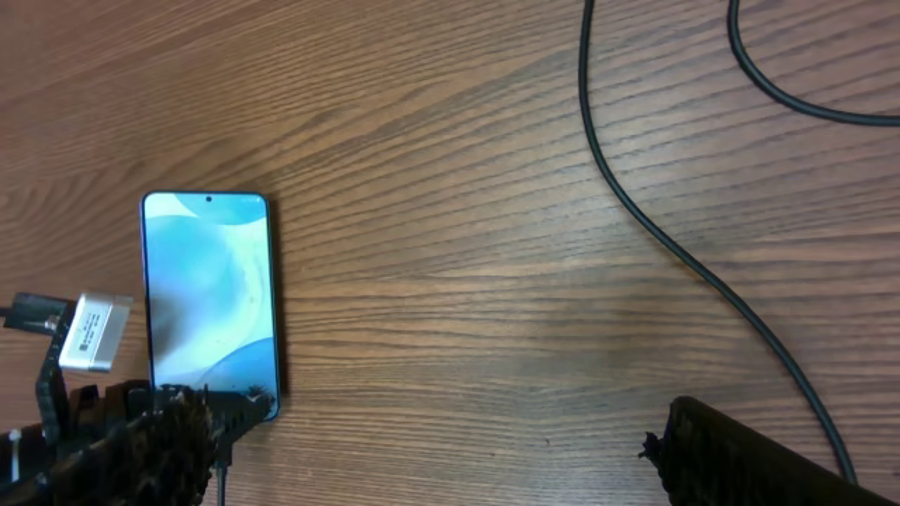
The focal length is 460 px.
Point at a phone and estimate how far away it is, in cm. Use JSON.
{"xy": [204, 226], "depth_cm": 31.7}
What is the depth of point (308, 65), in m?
0.325
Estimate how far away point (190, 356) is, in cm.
31.7
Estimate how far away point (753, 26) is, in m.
0.231
